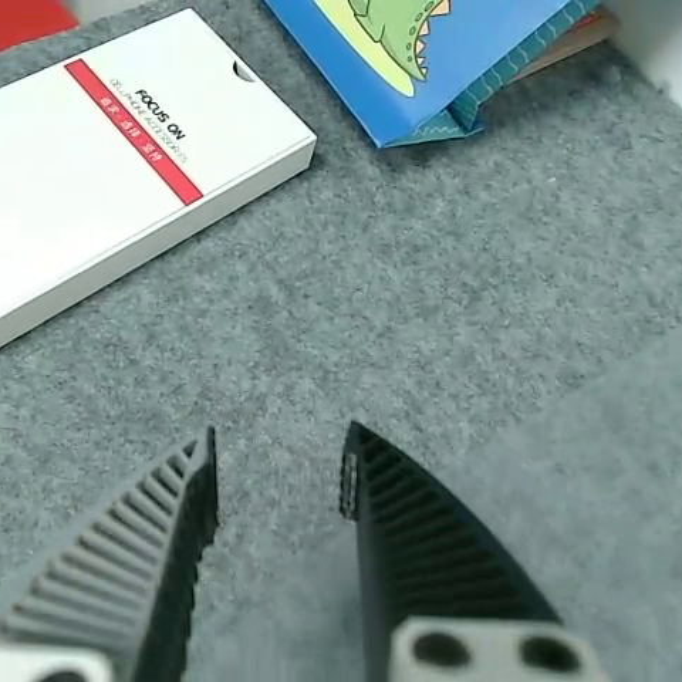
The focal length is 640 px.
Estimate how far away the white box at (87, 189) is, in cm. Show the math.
Real span ≈ 9.6 cm
Edges: (23, 79), (133, 268)
Span in the image = √((133 − 23)² + (268 − 79)²) = 219 px
Depth = focal length × real span ÷ span in the image = 640 × 9.6 ÷ 219 = 28.1 cm
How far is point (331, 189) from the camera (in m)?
0.305
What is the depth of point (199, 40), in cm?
30.2
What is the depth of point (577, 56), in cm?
36.9
